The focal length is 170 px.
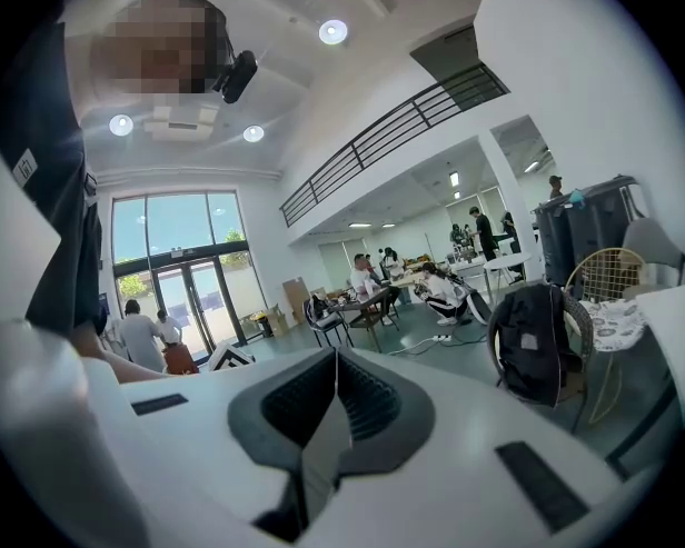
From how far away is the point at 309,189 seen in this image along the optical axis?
409.8 centimetres

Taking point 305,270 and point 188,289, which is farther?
point 305,270

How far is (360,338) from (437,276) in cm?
141.7

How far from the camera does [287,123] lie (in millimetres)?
3233

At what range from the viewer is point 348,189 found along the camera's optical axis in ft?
11.12

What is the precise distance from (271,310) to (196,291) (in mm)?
1910

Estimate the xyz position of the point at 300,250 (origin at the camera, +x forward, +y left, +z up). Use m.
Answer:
(5.252, 1.347, 0.752)

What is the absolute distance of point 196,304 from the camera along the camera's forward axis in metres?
3.13

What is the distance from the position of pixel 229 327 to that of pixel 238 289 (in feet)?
3.21

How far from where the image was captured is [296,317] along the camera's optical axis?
451.6 cm

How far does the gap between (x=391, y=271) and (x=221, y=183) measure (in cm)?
517.2

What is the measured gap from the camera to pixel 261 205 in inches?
175.64

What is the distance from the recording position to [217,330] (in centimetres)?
335.6

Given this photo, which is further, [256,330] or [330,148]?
[256,330]

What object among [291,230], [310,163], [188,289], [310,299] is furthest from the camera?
[291,230]

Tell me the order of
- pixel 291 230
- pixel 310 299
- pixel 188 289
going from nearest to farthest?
pixel 310 299 → pixel 188 289 → pixel 291 230

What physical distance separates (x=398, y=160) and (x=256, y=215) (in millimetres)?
3932

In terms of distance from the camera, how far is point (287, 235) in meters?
4.99

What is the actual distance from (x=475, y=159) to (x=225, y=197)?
6.52 m

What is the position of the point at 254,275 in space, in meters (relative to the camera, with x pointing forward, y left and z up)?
(4.209, 2.397, -0.045)

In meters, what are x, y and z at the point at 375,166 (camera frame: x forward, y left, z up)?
(2.887, -0.654, 2.111)

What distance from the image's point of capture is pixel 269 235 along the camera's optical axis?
4.55 metres

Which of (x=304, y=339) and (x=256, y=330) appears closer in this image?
(x=304, y=339)
